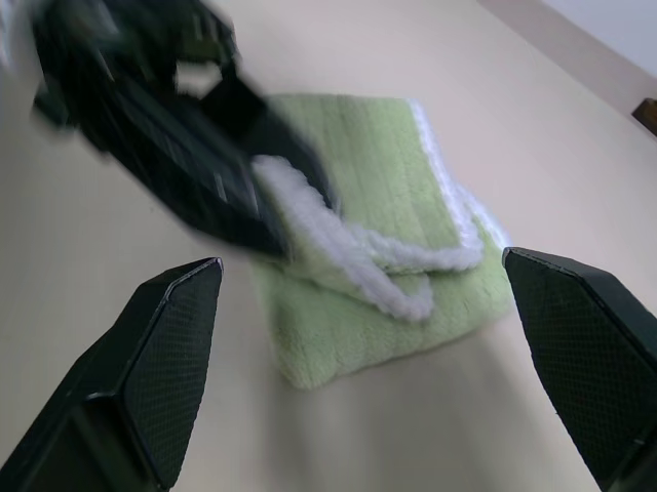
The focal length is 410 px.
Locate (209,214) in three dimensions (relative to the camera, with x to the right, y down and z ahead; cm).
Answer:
(-3.1, -0.8, 11.0)

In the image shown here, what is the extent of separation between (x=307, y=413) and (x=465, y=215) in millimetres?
131

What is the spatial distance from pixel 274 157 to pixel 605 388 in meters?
0.124

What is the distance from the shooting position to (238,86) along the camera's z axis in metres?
0.160

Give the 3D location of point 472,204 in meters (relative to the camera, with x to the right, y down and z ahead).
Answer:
(0.084, -0.023, 0.228)

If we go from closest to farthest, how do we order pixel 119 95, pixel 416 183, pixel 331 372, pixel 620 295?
1. pixel 620 295
2. pixel 119 95
3. pixel 331 372
4. pixel 416 183

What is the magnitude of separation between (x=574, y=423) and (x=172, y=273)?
82mm

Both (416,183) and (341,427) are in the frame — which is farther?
(416,183)

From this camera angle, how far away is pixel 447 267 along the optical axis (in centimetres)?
19.2

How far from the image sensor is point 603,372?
6.6 cm

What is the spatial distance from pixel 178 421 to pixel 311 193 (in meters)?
0.098

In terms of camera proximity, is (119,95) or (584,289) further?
(119,95)

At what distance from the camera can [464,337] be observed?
17.9 cm

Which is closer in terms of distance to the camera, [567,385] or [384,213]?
[567,385]

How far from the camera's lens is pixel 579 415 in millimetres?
73

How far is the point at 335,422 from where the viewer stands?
0.487 feet

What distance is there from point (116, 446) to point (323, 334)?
112 mm

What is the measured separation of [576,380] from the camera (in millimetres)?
73

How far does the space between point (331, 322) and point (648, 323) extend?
0.386ft

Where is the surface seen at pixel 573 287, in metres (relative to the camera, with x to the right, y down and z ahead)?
(0.046, 0.008, 0.074)

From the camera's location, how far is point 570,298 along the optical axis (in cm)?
7.5

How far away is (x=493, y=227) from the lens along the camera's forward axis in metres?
0.223

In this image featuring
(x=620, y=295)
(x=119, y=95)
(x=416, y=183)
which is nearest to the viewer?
(x=620, y=295)
